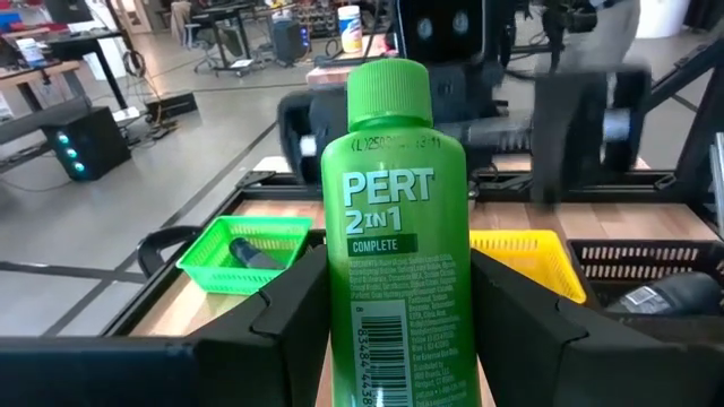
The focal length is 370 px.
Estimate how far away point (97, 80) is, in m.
3.927
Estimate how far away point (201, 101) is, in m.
4.672
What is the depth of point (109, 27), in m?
3.673
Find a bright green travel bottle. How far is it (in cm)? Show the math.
Position in the image: (393, 165)
Edge pixels: (327, 238), (467, 230)
Apparent size = sqrt((467 - 327)^2 + (238 - 230)^2) = 140 px
Physical size: about 3.4 cm
Distance from the camera = focal length * physical size / apparent size = 370 * 3.4 / 140 = 9.0 cm
